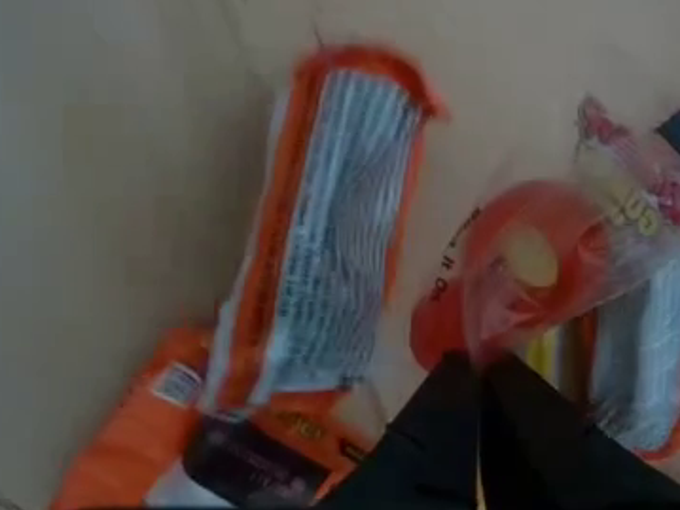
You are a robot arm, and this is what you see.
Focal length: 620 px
Check whether the distance from the camera to the orange candy at pixel (536,264) exceeds 8 inches. Answer yes or no.
=> No
Can you tell how far the surface at (586,275) is from the camera?
=> ~4.1 inches
From the camera's point of view, which is nearer: the surface at (662,40) or the surface at (432,351)?
=> The surface at (432,351)
Under 4.1 inches from the camera, the surface at (472,497)? Answer yes or no.
=> Yes
